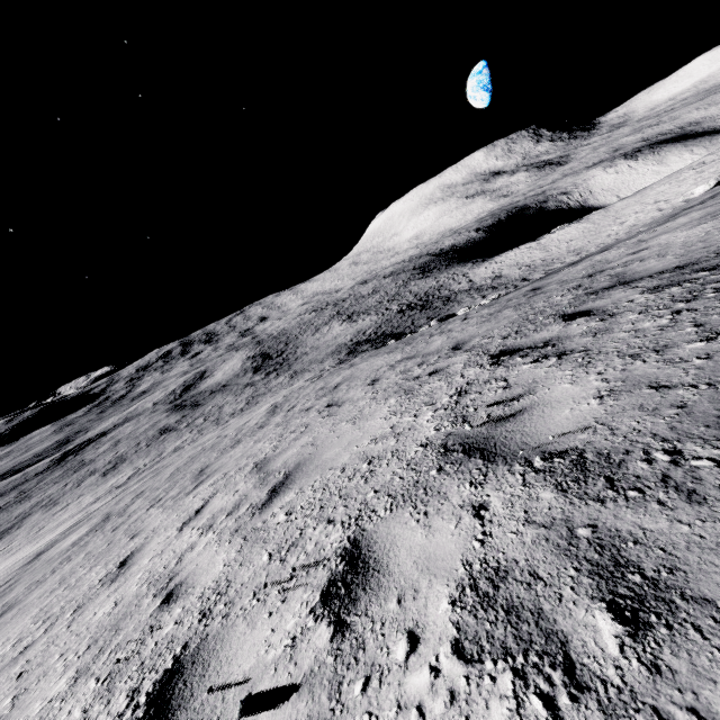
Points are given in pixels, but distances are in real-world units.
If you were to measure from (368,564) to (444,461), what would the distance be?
0.89 m

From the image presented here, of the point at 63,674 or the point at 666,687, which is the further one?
the point at 63,674

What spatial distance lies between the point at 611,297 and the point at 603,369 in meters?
2.51

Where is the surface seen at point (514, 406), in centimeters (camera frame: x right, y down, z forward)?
(118, 36, 274)

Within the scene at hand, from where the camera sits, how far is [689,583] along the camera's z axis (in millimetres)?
1012

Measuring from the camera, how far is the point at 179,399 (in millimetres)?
69312

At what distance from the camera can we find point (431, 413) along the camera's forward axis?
12.1 ft

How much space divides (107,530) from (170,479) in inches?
84.0

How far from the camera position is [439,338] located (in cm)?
893

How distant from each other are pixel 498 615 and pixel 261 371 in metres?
60.0

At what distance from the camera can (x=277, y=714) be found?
134 cm

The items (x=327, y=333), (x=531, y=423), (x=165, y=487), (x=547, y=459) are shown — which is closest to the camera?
(x=547, y=459)

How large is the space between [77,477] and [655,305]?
5441 centimetres

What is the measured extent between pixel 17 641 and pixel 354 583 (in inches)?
213

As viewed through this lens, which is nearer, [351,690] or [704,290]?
[351,690]

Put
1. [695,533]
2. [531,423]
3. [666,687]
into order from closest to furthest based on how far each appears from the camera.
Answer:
[666,687] → [695,533] → [531,423]

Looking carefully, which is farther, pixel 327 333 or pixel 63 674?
pixel 327 333

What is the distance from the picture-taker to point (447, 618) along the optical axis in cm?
133

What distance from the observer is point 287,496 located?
3646mm

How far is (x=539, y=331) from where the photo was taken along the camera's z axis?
4578mm

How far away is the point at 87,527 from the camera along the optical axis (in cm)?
1111

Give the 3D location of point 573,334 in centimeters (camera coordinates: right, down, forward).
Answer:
(221, -26, 374)

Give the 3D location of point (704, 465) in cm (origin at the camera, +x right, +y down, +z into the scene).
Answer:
(129, 39, 134)
